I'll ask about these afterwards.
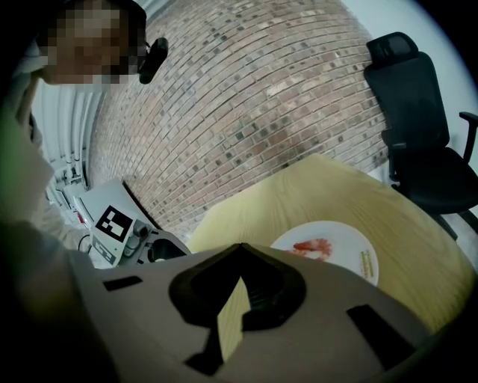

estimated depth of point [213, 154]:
708 mm
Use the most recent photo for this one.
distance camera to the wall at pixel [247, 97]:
528 mm
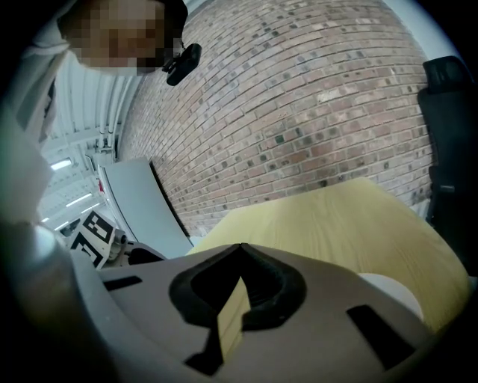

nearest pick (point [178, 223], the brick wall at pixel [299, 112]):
the brick wall at pixel [299, 112]
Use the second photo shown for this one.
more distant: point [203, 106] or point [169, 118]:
point [169, 118]
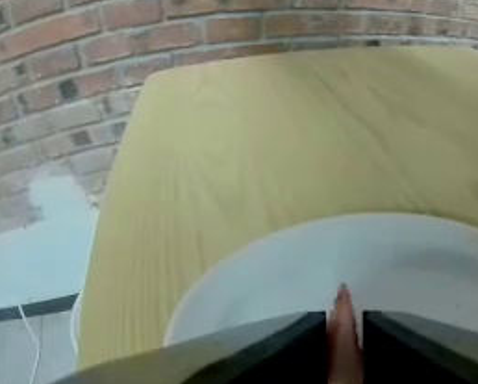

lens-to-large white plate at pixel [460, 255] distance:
111 mm
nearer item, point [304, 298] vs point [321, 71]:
point [304, 298]
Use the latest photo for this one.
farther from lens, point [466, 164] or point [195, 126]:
point [195, 126]
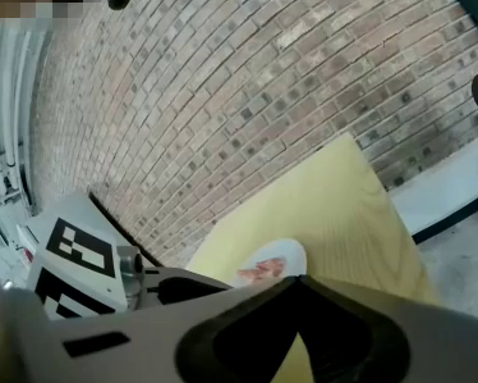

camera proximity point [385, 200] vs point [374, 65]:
point [385, 200]
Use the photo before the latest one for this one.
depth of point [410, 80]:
290 mm
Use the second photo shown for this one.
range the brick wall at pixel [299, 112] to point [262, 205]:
487 mm
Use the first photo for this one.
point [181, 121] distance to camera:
639 mm
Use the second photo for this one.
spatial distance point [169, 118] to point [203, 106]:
419 mm
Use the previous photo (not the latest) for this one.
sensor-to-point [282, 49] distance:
577 mm
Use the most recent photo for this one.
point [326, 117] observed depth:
632 mm
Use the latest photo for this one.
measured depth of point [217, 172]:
936 mm
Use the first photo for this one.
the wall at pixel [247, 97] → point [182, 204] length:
964 mm
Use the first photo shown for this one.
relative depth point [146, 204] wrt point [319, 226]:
924 mm
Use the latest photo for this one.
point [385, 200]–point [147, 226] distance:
1482 mm
